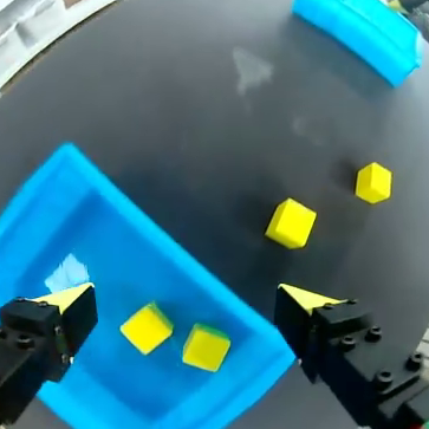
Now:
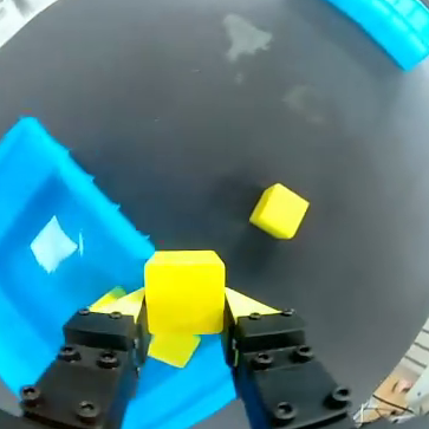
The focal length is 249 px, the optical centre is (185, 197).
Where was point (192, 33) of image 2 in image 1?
[204, 68]
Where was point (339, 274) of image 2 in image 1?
[348, 276]
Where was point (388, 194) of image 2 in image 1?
[386, 201]
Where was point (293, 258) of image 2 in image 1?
[307, 264]
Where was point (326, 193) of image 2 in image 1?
[330, 204]
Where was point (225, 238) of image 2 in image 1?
[245, 251]
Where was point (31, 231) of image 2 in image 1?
[63, 250]
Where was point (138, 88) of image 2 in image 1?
[160, 119]
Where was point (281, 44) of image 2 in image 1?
[283, 73]
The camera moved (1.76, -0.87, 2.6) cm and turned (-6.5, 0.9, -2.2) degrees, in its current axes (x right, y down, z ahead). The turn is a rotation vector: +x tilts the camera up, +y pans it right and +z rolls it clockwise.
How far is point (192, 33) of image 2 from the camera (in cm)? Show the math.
Match in image 1: (204, 68)
Lens distortion: too large to triangulate
Estimated depth ≈ 22.4 cm
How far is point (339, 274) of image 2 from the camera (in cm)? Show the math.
Match in image 1: (348, 276)
Lens distortion: too large to triangulate
Estimated depth ≈ 19.2 cm
